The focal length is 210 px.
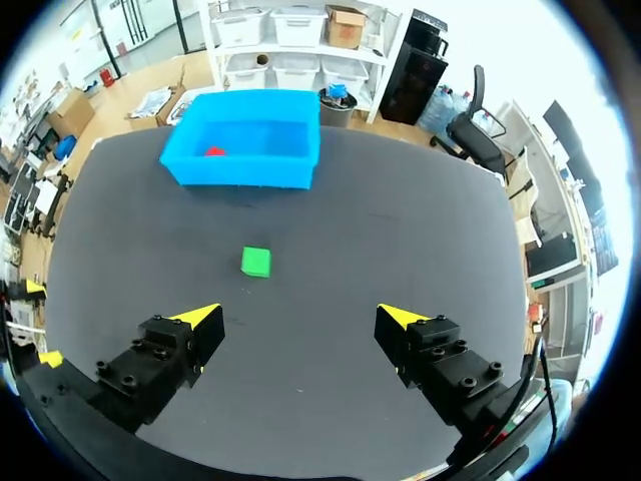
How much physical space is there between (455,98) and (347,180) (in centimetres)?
176.7

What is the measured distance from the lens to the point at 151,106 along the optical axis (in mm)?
1013

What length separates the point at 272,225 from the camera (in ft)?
0.94

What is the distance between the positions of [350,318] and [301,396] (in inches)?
4.81

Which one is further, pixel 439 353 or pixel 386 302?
pixel 386 302

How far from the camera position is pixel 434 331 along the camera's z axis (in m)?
0.07

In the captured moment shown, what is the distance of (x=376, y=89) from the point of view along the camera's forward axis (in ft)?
3.79

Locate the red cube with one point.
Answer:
(215, 152)

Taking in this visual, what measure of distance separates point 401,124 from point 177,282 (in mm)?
1778

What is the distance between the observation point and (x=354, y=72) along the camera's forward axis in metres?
1.11

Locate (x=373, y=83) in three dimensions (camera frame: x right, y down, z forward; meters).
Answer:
(0.472, -1.107, 1.217)

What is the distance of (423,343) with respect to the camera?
0.07 meters

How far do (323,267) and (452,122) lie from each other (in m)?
1.29

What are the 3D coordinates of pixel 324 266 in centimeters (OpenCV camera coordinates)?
(2.0, 4.1, 27.2)

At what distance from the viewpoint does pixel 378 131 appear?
53.80 inches

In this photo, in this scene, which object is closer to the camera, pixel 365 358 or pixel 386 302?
pixel 365 358

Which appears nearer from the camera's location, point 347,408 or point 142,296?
point 347,408

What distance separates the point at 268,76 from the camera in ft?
3.72
